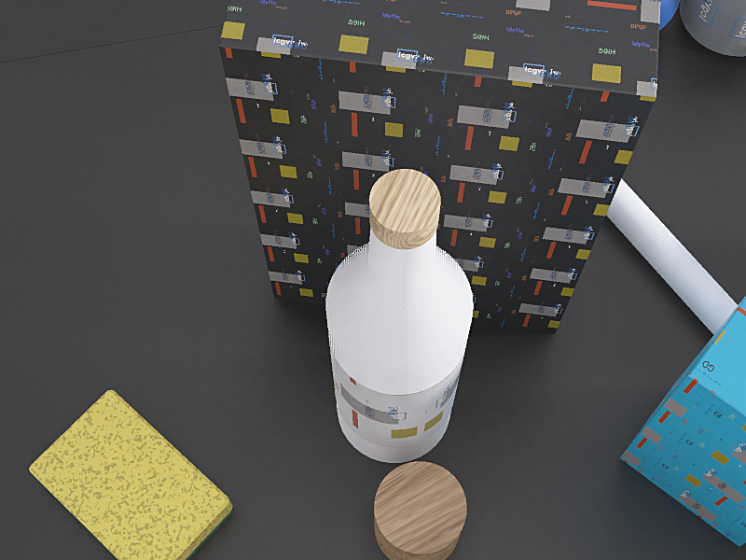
From where the picture was taken, the cylinder located at (419, 512) is about 65.4 centimetres away.
From where the picture was taken, the spot at pixel (68, 481) is about 69.2 centimetres away.
From where the picture was taken, the sponge located at (131, 485) is about 69.1 centimetres away.
From where the picture was taken, the bottle located at (398, 325) is about 53.1 centimetres away.
From where the picture was taken, the box located at (449, 112) is about 52.0 centimetres away.
From where the picture was taken, the spot at pixel (448, 387) is about 62.0 centimetres away.
From the viewpoint of this photo, the spot at pixel (401, 95) is 51.3 centimetres away.
